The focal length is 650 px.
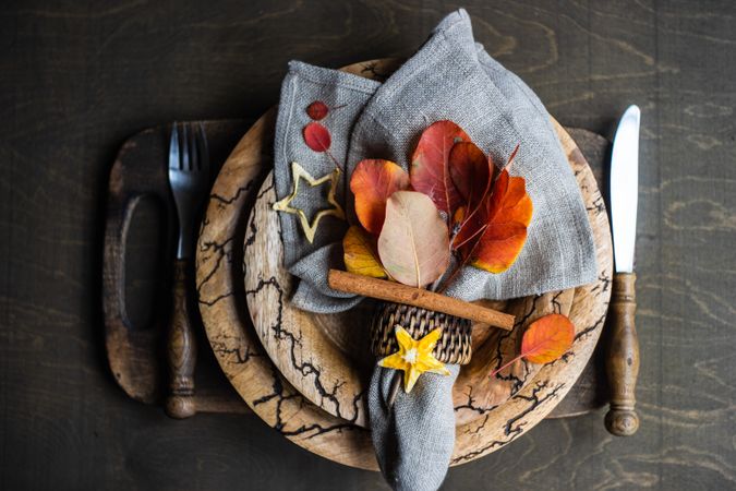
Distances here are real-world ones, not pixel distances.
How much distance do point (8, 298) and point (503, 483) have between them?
24.0 inches

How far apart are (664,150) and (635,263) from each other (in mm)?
128

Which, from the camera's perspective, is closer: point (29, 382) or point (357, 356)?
point (357, 356)

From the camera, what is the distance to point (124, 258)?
74cm

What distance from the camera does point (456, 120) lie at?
603 millimetres

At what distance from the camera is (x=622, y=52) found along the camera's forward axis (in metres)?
0.72

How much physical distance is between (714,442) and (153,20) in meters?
0.79

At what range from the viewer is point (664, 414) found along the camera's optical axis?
0.70 metres

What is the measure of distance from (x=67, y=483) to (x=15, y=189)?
13.8 inches

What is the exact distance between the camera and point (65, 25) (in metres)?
0.78

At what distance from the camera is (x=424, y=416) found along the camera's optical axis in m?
0.56

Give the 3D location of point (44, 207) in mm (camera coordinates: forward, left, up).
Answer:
(776, 384, 45)

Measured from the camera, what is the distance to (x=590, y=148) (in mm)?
688

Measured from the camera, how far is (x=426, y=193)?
58cm

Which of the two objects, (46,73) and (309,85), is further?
(46,73)

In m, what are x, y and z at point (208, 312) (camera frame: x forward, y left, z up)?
(0.65, 0.16, -0.07)

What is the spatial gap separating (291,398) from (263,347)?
6 centimetres

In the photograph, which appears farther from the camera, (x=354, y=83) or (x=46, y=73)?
(x=46, y=73)

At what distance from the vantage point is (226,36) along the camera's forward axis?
0.76 metres

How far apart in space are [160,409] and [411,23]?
520 mm

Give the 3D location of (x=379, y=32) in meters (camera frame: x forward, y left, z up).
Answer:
(0.74, -0.01, 0.24)
